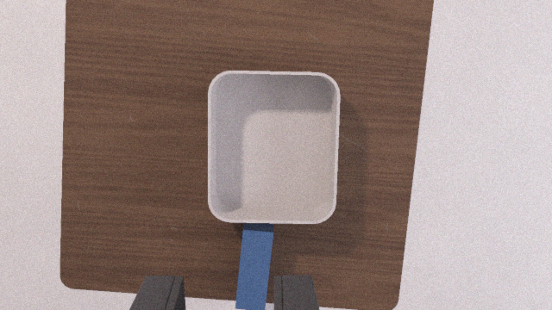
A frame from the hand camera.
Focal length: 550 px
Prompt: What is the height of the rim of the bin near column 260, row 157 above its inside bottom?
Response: Approx. 3.6 cm.

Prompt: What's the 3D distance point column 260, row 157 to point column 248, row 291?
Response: Approx. 10.0 cm.

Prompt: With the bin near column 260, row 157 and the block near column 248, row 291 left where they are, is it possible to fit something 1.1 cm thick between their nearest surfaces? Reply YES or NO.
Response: NO.

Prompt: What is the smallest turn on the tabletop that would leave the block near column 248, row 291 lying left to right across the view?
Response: Approx. 84 deg.

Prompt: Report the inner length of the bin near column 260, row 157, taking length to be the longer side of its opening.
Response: Approx. 10.2 cm.

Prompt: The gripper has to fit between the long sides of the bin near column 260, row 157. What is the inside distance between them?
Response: Approx. 8.6 cm.

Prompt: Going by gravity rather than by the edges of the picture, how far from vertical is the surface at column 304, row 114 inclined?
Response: Approx. 90 deg.

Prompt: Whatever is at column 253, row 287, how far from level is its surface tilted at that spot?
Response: Approx. 0 deg.

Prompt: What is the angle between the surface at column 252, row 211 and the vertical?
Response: Approx. 1 deg.

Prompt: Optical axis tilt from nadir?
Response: Approx. 8 deg.

